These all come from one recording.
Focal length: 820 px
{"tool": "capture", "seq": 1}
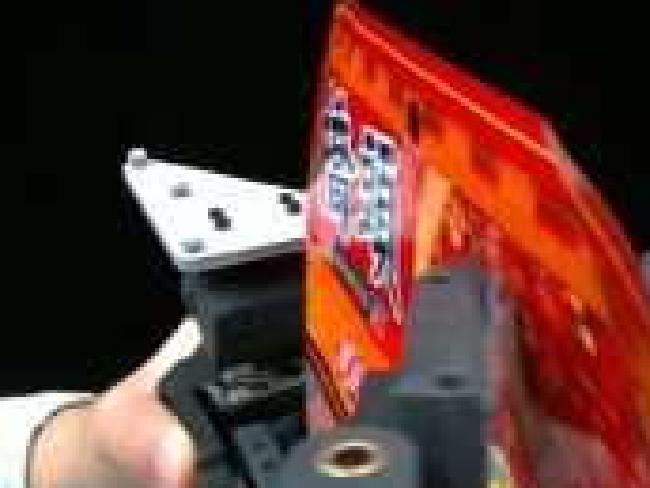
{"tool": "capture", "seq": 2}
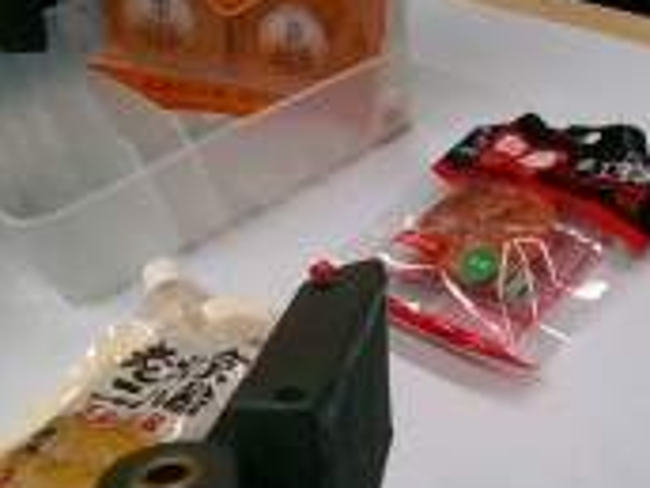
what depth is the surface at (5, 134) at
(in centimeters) Somewhere near 48.8cm.
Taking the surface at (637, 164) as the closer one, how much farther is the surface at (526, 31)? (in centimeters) 20.0cm.
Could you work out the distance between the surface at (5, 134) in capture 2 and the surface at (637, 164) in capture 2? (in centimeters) Roughly 33.7cm.
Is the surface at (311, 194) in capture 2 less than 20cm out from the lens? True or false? False
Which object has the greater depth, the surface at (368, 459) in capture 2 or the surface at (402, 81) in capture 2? Looks like the surface at (402, 81) in capture 2.
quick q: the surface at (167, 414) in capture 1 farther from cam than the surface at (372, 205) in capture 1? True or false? True
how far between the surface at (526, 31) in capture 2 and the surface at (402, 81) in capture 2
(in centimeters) I'd say 14.9cm.
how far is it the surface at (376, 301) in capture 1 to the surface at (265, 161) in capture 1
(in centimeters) approx 115.7cm
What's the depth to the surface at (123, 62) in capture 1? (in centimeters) Estimated at 124.9cm.
